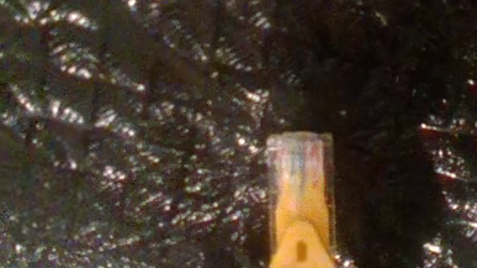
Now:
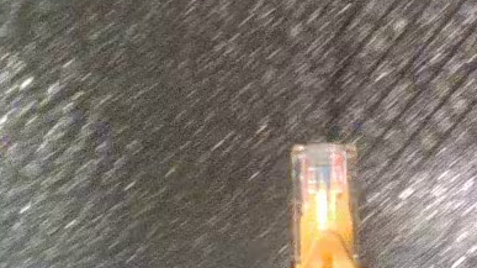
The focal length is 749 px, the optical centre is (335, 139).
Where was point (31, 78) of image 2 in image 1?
out of view
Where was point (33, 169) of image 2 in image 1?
out of view
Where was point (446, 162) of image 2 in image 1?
out of view
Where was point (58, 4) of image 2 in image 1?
out of view
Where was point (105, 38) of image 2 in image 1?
out of view
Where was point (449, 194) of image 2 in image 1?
out of view
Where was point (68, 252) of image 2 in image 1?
out of view
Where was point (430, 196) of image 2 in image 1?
out of view
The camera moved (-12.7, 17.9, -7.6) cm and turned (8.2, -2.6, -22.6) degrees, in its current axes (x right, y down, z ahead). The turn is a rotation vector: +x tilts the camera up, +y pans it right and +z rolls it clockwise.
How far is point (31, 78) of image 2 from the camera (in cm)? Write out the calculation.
Match in image 1: out of view, so can't triangulate
Estimated depth: about 28.3 cm
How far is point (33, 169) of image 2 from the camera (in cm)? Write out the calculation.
Match in image 1: out of view, so can't triangulate
Estimated depth: about 29.3 cm
